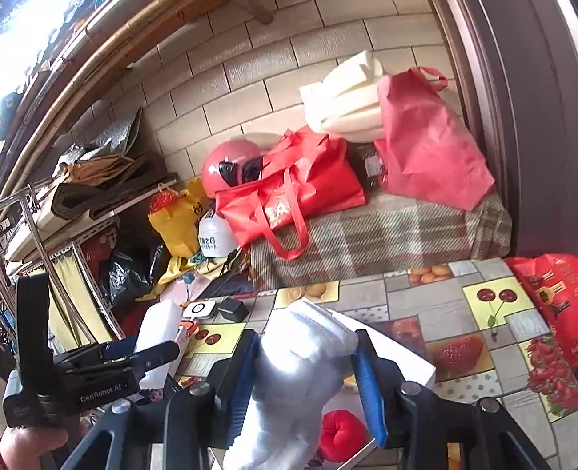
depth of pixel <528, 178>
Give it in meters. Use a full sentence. Seen from the camera, pixel <528, 178> lies at a depth of 0.456 m.
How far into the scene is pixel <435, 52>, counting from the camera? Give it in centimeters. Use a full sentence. Pixel <435, 52> appears at a camera distance of 68.6 cm.
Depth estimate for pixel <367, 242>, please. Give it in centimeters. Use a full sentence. Pixel <367, 242> sits 67.3 cm from the camera.
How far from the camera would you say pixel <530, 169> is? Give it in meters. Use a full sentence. The camera sees pixel <530, 169> at a depth of 0.446 m.
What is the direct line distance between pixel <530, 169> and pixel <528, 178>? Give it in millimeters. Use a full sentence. The segment joining pixel <530, 169> and pixel <528, 178> has a length of 22 mm.
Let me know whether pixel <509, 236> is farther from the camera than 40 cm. yes
